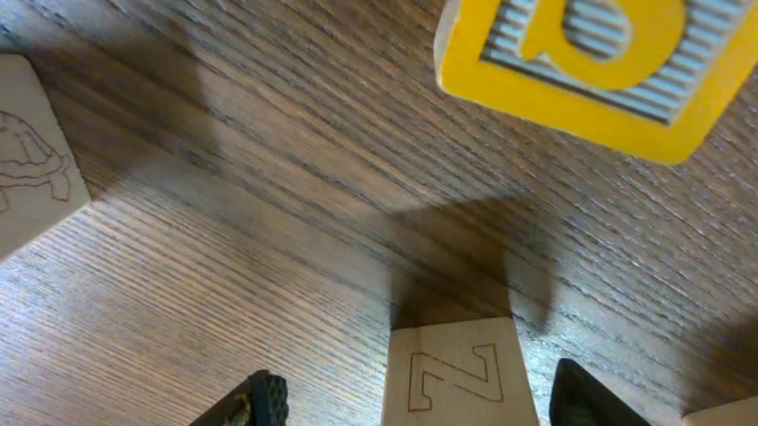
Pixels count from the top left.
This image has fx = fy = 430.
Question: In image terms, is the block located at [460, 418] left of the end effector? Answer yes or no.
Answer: no

